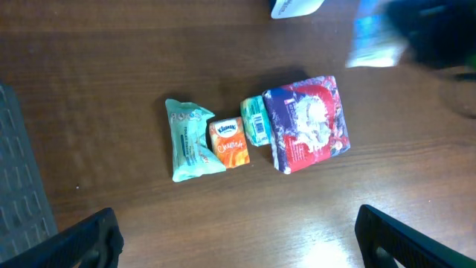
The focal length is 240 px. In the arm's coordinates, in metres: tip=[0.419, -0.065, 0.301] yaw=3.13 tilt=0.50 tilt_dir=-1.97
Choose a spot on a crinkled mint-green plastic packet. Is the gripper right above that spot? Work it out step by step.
Crinkled mint-green plastic packet: pixel (195, 161)
Where the gripper would land: (201, 157)
Gap right in the picture: about -0.009 m
Gap up in the picture: about -0.004 m
Picture right, in the arm's axes = (cos(yaw), sin(yaw)) = (cos(3.13), sin(3.13)) = (-1.000, 0.012)
Picture up, in the arm's axes = (-sin(yaw), cos(yaw)) = (-0.012, -1.000)
Move = gap right * picture right + gap up * picture up = -0.009 * (-1.000, 0.012) + (-0.004) * (-0.012, -1.000) = (0.009, 0.004) m
New position = tip + move = (0.419, -0.065) + (0.009, 0.004) = (0.428, -0.061) m
Distance to move = sqrt(0.009^2 + 0.004^2) = 0.010 m
Lined up (within 0.02 m)? 0.010 < 0.02, so yes
